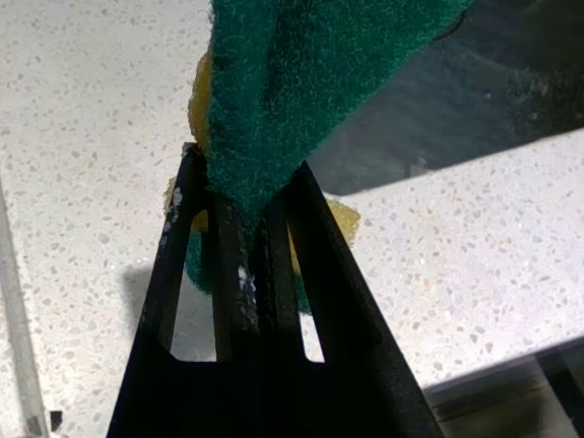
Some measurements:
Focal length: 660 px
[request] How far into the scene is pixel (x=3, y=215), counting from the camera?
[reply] 327 mm or so.
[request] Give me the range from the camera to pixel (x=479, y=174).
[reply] About 375 mm.
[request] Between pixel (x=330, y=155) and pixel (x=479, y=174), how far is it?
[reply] Somewhere around 263 mm.
